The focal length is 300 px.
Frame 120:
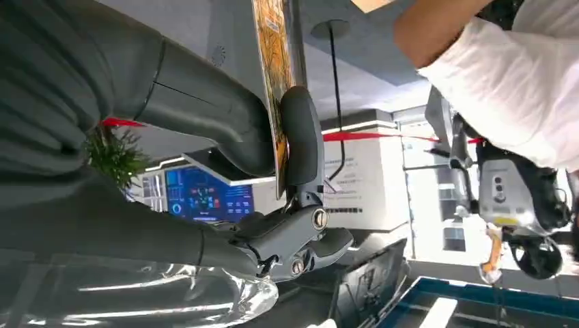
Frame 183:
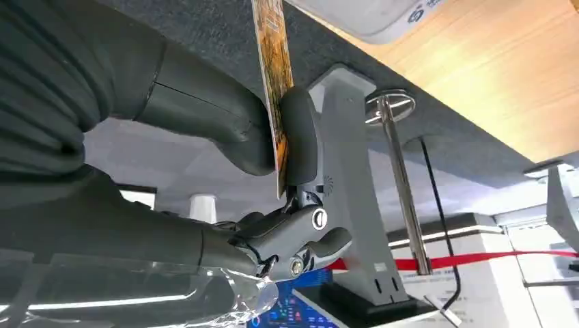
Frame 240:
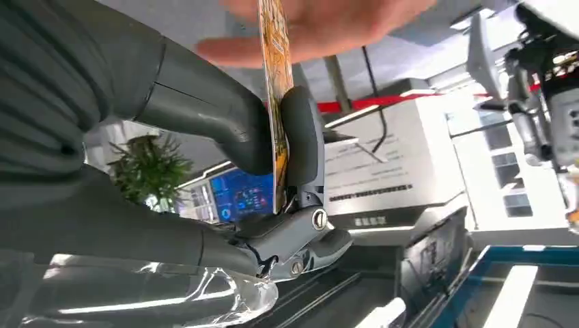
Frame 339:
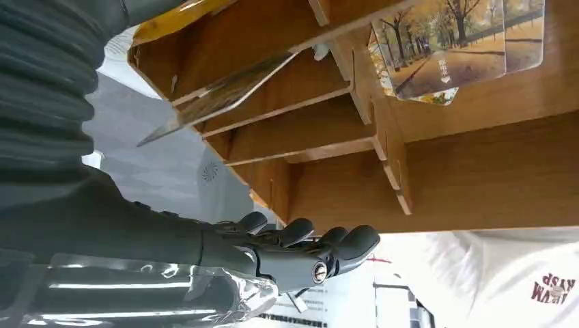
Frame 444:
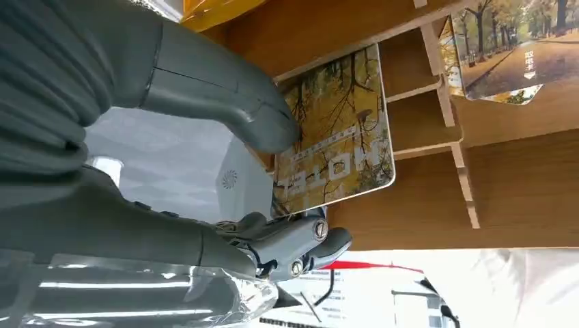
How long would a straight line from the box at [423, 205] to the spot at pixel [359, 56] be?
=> Around 0.12 m
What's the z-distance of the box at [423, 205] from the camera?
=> Around 0.19 m
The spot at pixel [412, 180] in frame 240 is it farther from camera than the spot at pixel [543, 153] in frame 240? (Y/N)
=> Y
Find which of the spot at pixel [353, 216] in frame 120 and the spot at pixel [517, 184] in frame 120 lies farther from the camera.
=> The spot at pixel [353, 216] in frame 120
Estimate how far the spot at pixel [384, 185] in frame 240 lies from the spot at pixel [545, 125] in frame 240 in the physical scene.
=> Around 4.16 m
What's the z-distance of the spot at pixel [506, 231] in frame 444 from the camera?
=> Around 0.16 m
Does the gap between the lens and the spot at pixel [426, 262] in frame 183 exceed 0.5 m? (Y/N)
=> Y
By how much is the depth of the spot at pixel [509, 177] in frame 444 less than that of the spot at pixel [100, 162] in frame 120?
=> 2.24 m
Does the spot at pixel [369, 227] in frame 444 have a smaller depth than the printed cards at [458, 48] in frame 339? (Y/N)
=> N
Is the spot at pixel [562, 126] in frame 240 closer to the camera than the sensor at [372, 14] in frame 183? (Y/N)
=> N
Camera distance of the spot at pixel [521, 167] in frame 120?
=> Around 1.40 m
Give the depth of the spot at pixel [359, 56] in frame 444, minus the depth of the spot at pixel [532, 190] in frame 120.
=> -1.25 m
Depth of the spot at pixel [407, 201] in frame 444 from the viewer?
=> Around 0.20 m
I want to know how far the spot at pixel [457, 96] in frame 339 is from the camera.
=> Around 0.17 m
